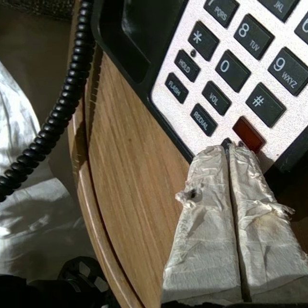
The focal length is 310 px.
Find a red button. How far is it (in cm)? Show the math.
Pixel: (249, 134)
Endpoints: (237, 121), (261, 149)
Size in the image = sqrt((261 - 237)^2 + (149 - 121)^2) = 37 px
True size: about 1.5 cm
Distance = focal length * true size / size in the image = 310 * 1.5 / 37 = 12.6 cm
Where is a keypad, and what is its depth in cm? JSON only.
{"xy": [255, 62], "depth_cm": 11.4}
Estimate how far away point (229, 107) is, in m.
0.13
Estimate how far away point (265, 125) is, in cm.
11.7
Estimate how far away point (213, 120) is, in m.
0.14
